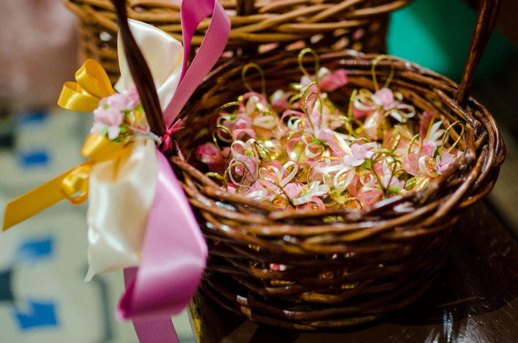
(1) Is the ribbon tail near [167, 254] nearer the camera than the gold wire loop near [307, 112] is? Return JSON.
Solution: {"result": true}
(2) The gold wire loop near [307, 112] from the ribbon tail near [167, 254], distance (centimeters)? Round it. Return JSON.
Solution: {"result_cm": 23}
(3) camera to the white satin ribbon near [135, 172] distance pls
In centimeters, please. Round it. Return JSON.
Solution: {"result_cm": 49}
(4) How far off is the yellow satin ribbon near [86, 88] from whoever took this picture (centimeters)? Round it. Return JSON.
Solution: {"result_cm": 52}
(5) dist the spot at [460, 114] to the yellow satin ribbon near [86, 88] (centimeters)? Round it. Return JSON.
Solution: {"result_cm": 31}
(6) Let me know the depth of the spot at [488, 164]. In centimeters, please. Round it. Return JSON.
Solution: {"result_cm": 50}
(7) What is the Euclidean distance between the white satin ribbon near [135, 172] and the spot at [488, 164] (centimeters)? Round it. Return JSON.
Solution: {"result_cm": 26}
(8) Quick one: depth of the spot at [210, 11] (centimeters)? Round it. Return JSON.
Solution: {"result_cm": 56}
